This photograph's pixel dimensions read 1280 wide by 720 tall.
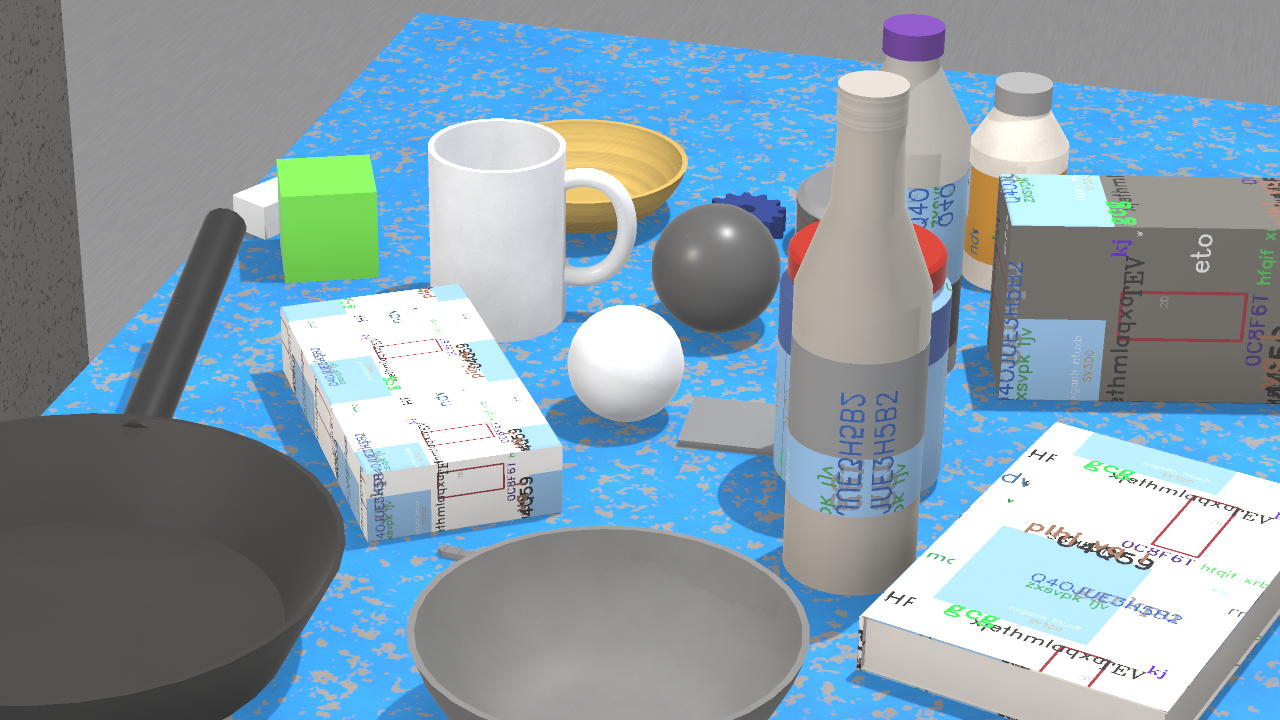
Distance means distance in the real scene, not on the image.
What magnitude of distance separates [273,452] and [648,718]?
227 millimetres

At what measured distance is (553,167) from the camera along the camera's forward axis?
152.4 cm

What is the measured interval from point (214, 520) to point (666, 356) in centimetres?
23.4

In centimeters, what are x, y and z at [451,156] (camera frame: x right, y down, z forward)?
(-9.8, -10.5, 156.5)

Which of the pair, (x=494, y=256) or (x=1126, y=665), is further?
(x=494, y=256)

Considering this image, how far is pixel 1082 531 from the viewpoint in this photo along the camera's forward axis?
1335 mm

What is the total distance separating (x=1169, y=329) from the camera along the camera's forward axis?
4.869 ft

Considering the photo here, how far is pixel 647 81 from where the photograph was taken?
1872mm

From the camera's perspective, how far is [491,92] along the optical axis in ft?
6.08

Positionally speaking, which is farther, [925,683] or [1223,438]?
[1223,438]

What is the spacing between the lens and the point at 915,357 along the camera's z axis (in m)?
1.29

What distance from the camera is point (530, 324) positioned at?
61.12 inches

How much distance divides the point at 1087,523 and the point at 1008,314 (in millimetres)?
169

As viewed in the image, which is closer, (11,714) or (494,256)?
(11,714)

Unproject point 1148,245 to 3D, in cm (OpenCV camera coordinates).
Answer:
(24.6, -5.5, 146.3)

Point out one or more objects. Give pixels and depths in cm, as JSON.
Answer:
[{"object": "ball", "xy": [625, 363], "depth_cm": 144.3}, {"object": "mug", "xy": [513, 223], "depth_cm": 152.2}]

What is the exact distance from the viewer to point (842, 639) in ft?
4.28

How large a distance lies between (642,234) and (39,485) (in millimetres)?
423
